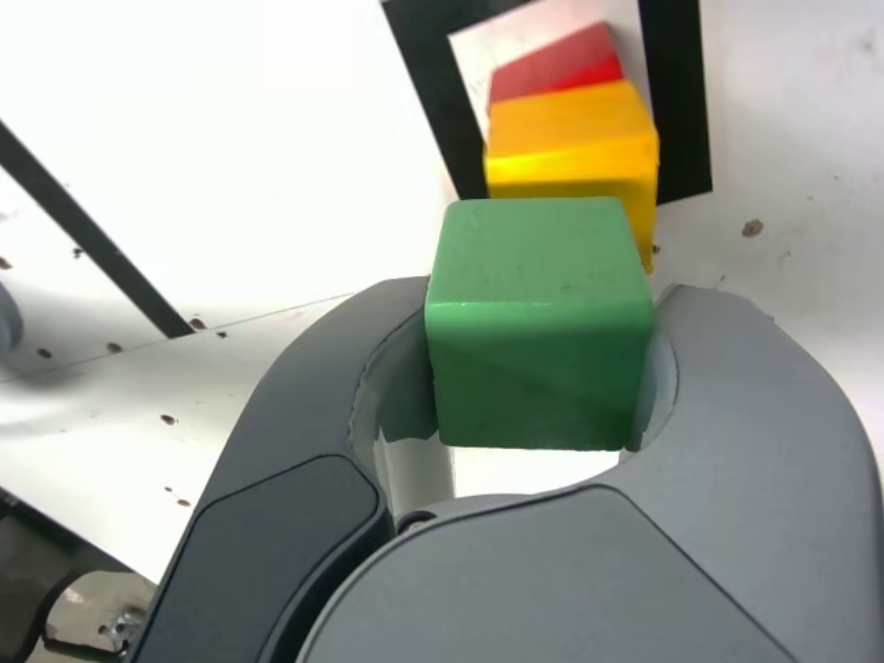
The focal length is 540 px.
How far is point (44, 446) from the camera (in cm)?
40.7
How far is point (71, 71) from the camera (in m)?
0.21
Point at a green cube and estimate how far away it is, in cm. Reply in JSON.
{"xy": [539, 319], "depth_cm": 9.2}
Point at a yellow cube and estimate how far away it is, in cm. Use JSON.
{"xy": [572, 147], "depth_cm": 12.7}
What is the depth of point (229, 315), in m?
0.29
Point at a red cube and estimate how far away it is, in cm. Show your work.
Location: (555, 62)
Edge pixels: (491, 80), (616, 49)
Size in pixels = √((616 − 491)² + (80 − 49)²) = 129 px
Physical size ≈ 4.3 cm
Depth = focal length × physical size / size in pixels = 540 × 4.3 / 129 = 18.0 cm
